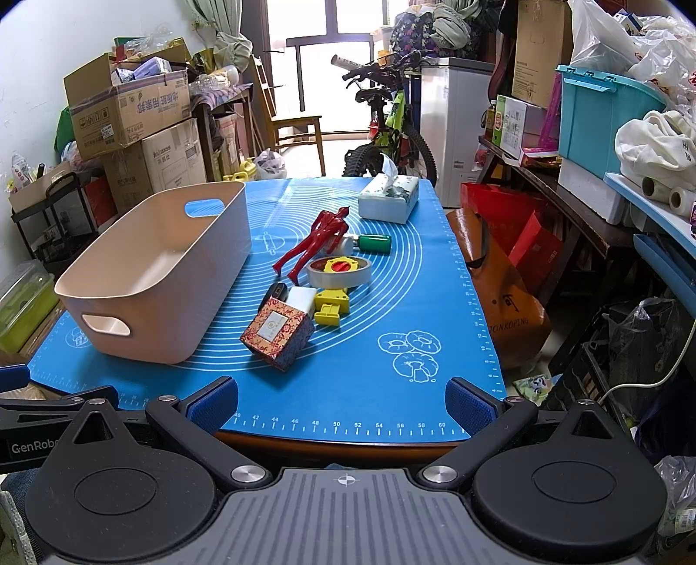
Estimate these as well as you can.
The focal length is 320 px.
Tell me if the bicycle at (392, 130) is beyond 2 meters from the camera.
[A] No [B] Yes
A
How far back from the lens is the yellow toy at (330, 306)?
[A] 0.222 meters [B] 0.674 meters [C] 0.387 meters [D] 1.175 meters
C
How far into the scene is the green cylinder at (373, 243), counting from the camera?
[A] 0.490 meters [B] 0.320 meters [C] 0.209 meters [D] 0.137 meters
A
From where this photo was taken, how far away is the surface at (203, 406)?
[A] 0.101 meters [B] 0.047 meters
A
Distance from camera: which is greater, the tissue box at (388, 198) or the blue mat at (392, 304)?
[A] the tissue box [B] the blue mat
A
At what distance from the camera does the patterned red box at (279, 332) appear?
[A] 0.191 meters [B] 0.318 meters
B
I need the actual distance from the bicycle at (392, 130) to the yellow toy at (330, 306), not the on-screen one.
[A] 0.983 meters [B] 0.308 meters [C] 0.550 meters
A
